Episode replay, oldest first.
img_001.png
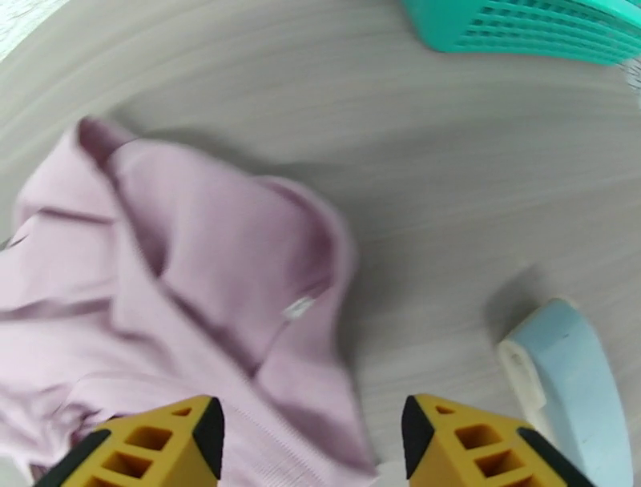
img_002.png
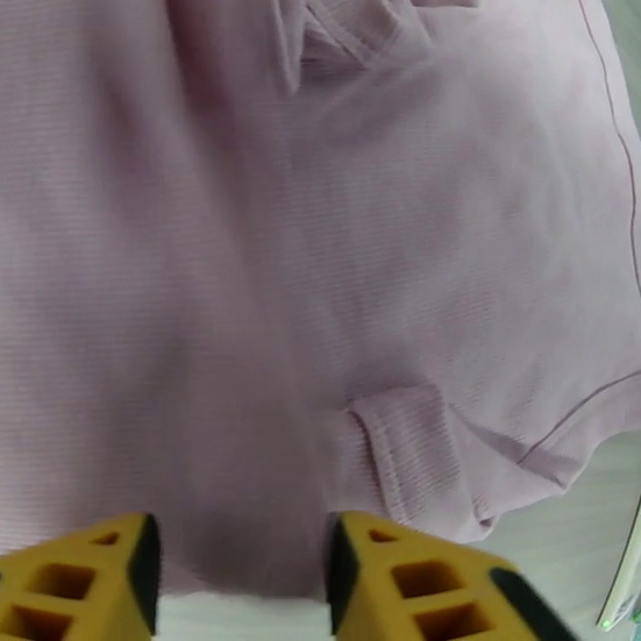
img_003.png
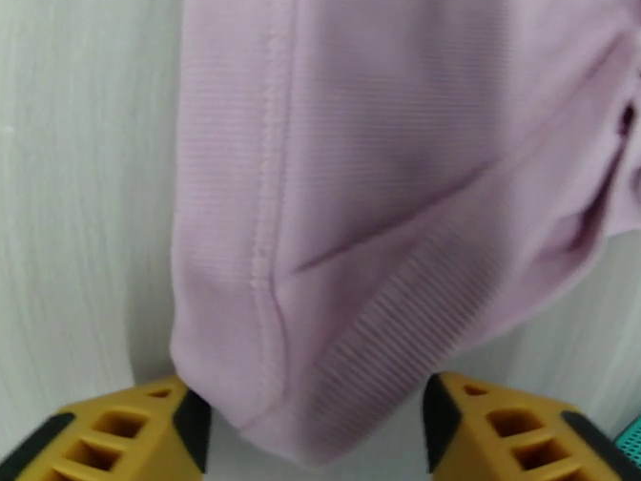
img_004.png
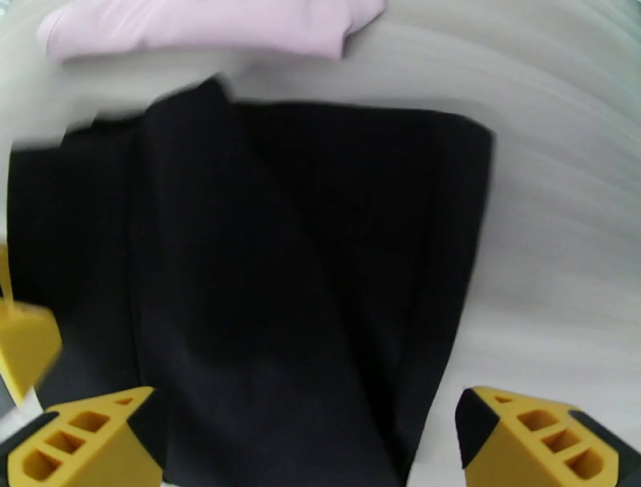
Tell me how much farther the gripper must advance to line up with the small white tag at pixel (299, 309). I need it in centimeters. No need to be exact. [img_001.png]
7 cm along the approach axis.
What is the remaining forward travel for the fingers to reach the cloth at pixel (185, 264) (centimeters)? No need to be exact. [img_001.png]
Approximately 9 cm.
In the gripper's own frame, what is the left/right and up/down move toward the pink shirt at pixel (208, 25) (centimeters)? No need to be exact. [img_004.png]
The offset is 6 cm to the left and 13 cm up.
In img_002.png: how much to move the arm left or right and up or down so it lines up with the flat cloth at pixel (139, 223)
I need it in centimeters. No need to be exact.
Correction is 3 cm to the left and 5 cm up.
